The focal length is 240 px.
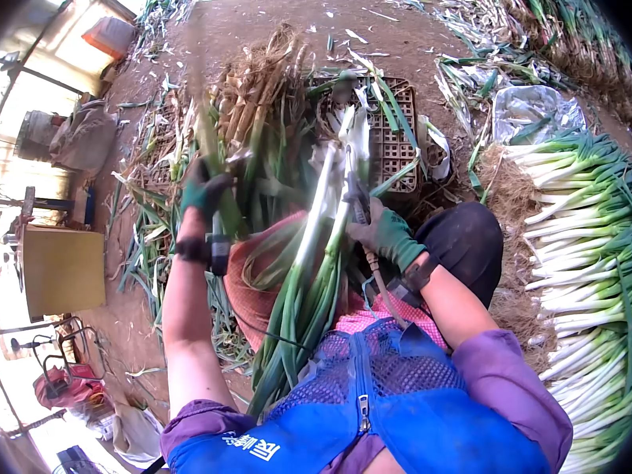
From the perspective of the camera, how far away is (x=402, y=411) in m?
0.187

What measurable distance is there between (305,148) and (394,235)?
35.8 centimetres

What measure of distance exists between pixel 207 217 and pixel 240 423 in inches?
12.69

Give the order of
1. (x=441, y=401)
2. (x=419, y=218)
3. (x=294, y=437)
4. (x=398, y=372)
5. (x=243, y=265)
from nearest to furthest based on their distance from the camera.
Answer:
(x=294, y=437)
(x=441, y=401)
(x=398, y=372)
(x=243, y=265)
(x=419, y=218)

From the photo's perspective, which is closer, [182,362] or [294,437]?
[294,437]

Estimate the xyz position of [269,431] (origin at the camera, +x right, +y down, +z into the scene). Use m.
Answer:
(-0.045, 0.188, 0.177)

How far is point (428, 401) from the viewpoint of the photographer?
0.631 ft

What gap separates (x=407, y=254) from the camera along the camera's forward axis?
38.5 centimetres

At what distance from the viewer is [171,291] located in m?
0.317

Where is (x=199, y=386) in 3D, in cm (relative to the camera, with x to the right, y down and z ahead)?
(-13.3, 17.2, 21.7)

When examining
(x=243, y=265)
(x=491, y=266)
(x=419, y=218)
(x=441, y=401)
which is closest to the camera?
(x=441, y=401)

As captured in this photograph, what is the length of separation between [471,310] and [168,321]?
464 millimetres

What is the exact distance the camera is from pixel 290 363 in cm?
35.0

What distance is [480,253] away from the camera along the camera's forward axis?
34.6cm

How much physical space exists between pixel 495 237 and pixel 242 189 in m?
0.578

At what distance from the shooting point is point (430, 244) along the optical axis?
435mm

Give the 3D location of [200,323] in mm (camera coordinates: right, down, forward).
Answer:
(-178, 133, 330)

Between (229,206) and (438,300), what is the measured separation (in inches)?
16.33

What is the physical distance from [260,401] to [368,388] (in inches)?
9.42

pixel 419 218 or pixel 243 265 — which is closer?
pixel 243 265

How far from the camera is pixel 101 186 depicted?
1.278 m

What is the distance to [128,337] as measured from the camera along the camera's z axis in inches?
46.54

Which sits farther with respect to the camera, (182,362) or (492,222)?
(492,222)
